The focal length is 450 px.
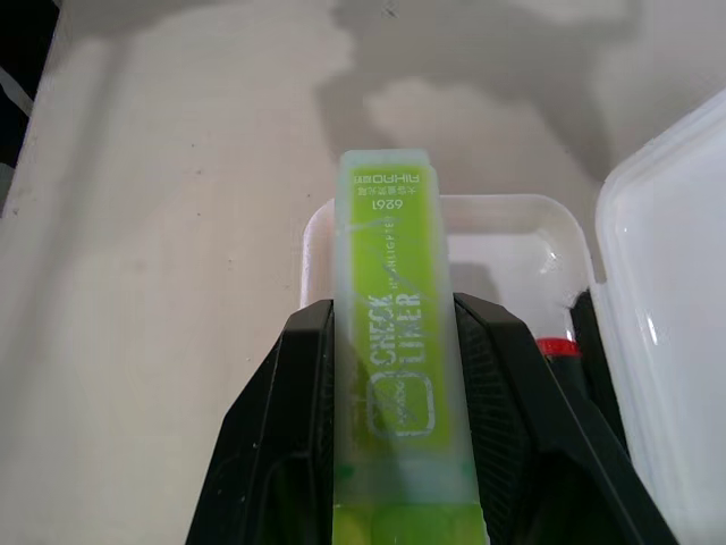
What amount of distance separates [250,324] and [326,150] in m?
0.073

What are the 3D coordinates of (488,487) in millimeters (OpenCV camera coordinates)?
(20, 33, 69)

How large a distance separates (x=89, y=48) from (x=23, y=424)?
0.521 feet

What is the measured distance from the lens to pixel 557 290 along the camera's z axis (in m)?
0.146

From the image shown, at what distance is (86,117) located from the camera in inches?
7.21

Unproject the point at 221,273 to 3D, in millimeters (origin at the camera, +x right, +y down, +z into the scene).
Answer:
(-47, 0, 156)

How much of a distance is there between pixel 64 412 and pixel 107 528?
0.038m

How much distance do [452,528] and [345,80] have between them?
170mm

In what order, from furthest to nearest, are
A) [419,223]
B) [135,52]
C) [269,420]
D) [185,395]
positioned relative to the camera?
[135,52]
[185,395]
[419,223]
[269,420]

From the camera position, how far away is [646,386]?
0.408 ft

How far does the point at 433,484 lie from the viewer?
73 mm

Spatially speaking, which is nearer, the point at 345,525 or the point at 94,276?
the point at 345,525

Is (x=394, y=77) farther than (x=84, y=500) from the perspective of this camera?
Yes

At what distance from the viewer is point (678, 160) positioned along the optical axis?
0.417 ft

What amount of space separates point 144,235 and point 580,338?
0.502ft

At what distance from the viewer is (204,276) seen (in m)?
0.156

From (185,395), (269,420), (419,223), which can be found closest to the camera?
(269,420)

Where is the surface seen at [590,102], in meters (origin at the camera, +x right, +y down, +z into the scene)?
(0.094, -0.068, 0.179)

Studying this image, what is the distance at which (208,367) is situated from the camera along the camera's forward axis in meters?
0.143

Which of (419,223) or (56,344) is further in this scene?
(56,344)

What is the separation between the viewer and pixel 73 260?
0.524ft

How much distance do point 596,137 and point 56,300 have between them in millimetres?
207

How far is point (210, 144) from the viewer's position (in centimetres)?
17.8
